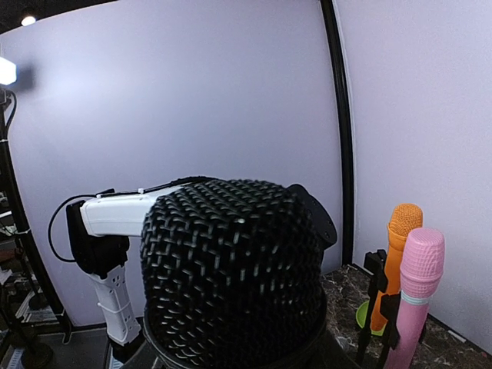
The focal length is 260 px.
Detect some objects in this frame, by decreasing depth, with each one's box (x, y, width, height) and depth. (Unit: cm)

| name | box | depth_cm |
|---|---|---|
| black microphone stand | [15, 238, 33, 73] | 75.2 |
| green round object | [356, 301, 29, 36] | 61.7 |
| black microphone stand | [356, 249, 31, 116] | 36.4 |
| orange microphone | [371, 204, 52, 128] | 27.7 |
| pink microphone | [384, 228, 61, 141] | 18.7 |

